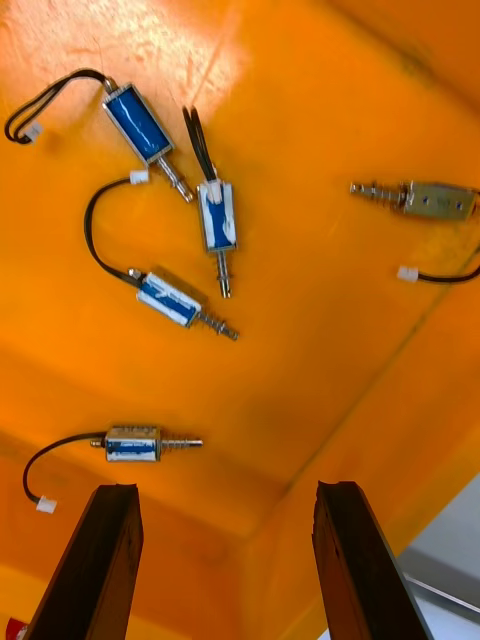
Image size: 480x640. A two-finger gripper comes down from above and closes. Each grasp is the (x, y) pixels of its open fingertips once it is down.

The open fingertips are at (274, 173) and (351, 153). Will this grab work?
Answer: No

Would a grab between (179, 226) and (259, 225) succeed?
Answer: Yes

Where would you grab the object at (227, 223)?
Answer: [[183, 245], [261, 235]]

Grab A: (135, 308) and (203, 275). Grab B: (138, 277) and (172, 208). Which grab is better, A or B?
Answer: A

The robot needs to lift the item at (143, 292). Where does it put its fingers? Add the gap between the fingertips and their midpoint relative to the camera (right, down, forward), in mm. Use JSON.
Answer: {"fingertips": [[145, 320], [183, 259]], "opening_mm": 38, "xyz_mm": [-33, -10, 197]}

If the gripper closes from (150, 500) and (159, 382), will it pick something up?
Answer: No

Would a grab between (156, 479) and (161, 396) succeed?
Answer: Yes

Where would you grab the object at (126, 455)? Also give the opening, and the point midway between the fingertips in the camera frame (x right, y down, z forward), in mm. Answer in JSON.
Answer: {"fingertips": [[155, 410], [157, 465]], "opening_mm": 37, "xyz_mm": [-42, 74, 225]}

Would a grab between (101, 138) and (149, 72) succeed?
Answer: Yes

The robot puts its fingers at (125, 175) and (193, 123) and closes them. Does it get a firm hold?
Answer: Yes

